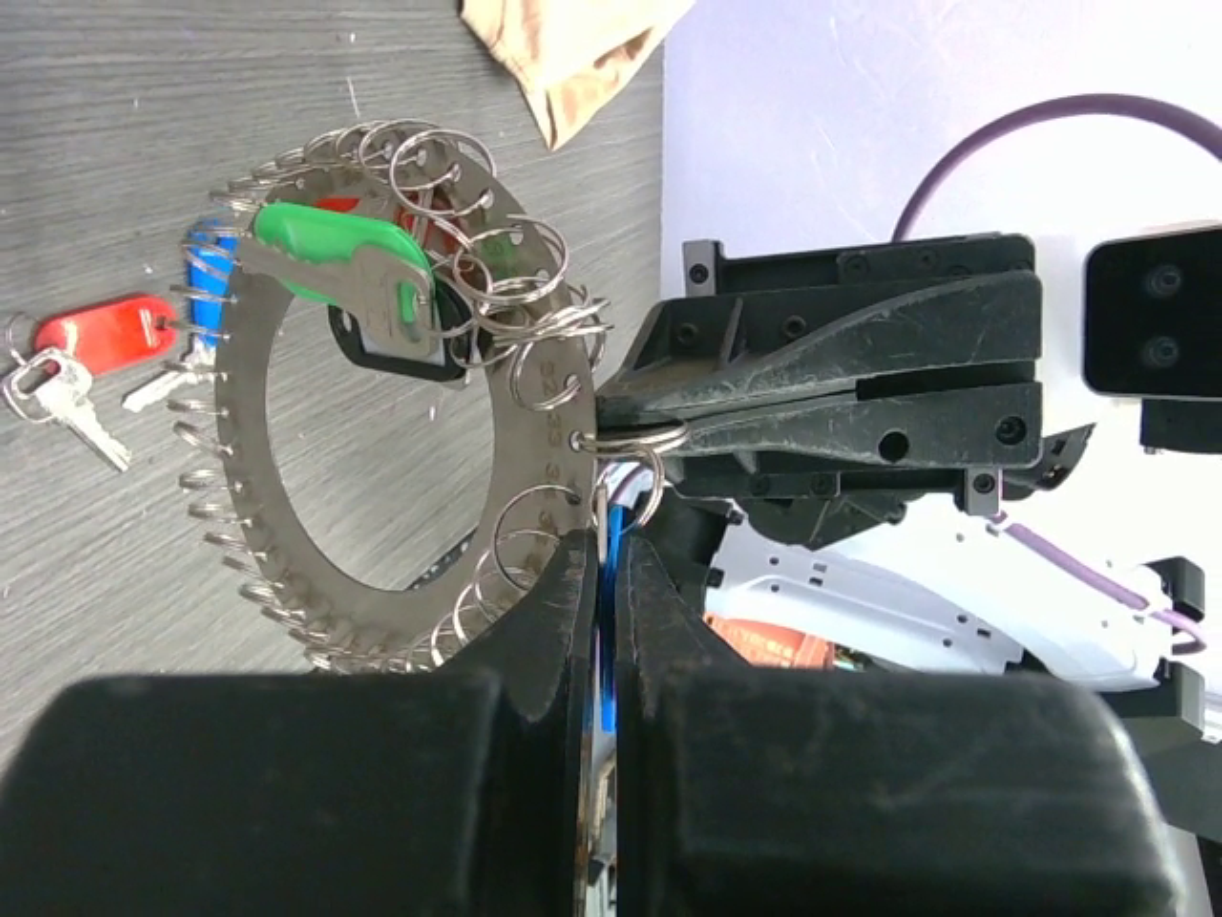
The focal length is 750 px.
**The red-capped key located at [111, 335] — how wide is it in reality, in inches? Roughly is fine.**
From the image, the width of the red-capped key located at [111, 335] is estimated at 1 inch.

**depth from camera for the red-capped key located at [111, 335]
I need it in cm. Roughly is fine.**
The distance from the camera to the red-capped key located at [111, 335] is 26 centimetres.

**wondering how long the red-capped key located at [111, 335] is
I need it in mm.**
Taking its longest dimension, the red-capped key located at [111, 335] measures about 39 millimetres.

